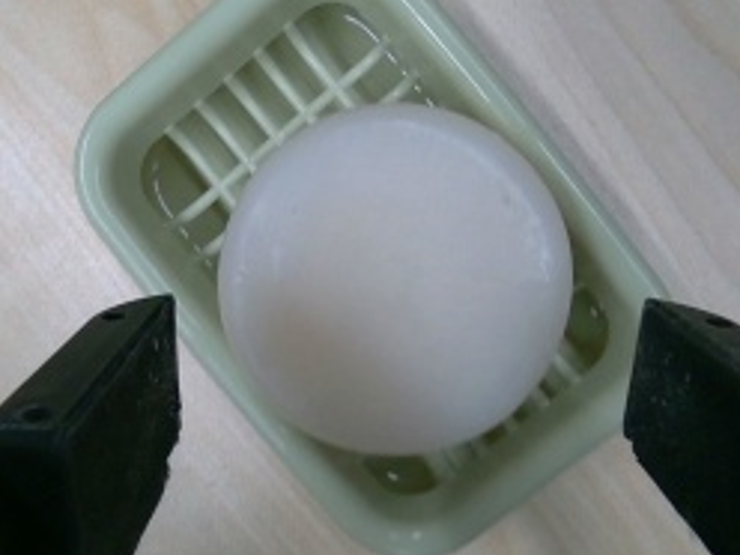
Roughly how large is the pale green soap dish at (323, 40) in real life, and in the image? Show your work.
True size ≈ 12.0 cm
Edge pixels: (192, 25), (555, 473)
Apparent size = sqrt((555 - 192)^2 + (473 - 25)^2) = 577 px
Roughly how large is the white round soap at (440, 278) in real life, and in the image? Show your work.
True size ≈ 6.3 cm
Edge pixels: (219, 278), (571, 278)
Apparent size = 571 - 219 = 352 px
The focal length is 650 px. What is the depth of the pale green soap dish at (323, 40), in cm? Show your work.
Distance = focal length * true size / apparent size = 650 * 12.0 / 577 = 13.5 cm
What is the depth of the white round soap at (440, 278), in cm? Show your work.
Distance = focal length * true size / apparent size = 650 * 6.3 / 352 = 11.6 cm
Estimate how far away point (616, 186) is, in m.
0.160
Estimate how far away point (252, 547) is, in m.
0.175
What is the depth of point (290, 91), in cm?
14.4
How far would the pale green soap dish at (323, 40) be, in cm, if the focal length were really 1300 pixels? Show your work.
Distance = focal length * true size / apparent size = 1300 * 12.0 / 577 = 27.0 cm
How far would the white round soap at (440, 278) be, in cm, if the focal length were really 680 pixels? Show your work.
Distance = focal length * true size / apparent size = 680 * 6.3 / 352 = 12.2 cm
